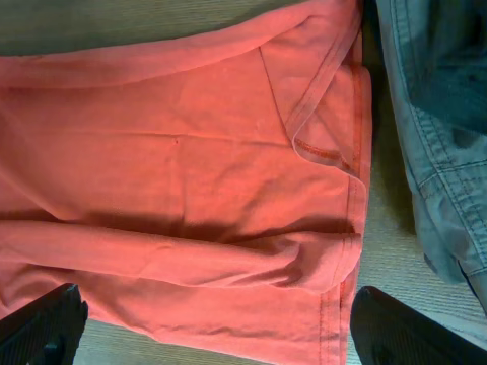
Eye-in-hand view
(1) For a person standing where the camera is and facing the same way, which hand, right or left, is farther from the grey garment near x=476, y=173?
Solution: left
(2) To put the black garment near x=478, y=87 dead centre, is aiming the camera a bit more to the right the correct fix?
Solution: yes
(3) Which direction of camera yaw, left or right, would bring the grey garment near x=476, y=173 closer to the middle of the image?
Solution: right
